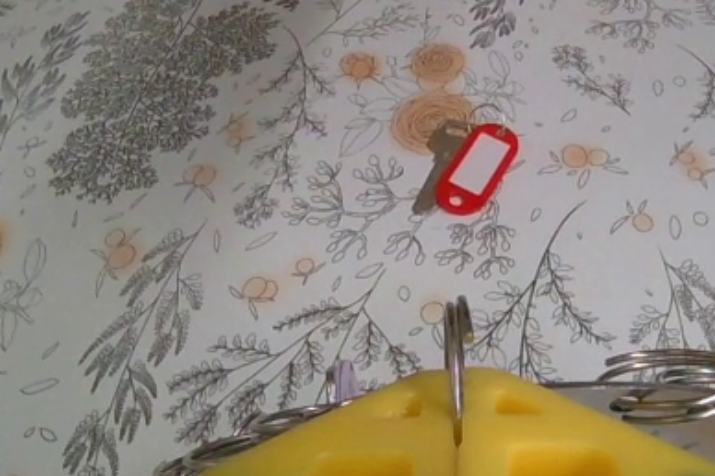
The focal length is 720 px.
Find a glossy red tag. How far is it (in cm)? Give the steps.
Pixel: (470, 178)
Opposite edges: (455, 155), (498, 184)
Size in the image = sqrt((498 - 455)**2 + (184 - 155)**2) = 52 px
Real size ~ 2.2 cm
Distance from the camera = focal length * real size / size in the image = 720 * 2.2 / 52 = 30.5 cm
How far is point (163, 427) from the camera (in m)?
0.240
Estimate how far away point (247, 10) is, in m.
0.399
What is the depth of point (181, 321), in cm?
26.7
